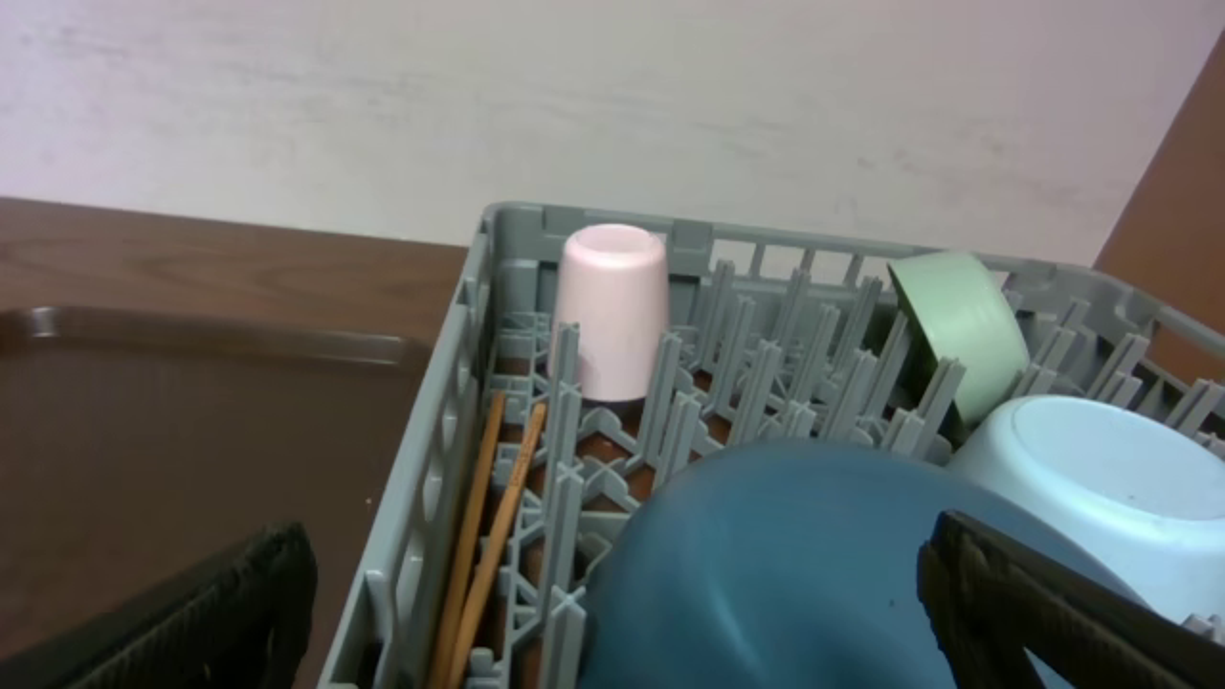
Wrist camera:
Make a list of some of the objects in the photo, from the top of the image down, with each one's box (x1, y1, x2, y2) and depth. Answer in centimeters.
- gray dish rack: [320, 203, 1225, 689], 46.2 cm
- pink cup: [553, 224, 670, 402], 33.2 cm
- dark brown tray: [0, 308, 429, 687], 32.4 cm
- wooden chopstick: [427, 390, 505, 689], 27.5 cm
- white bowl: [947, 396, 1225, 624], 24.4 cm
- wooden chopstick: [446, 402, 546, 689], 27.1 cm
- blue bowl: [580, 440, 1137, 689], 19.5 cm

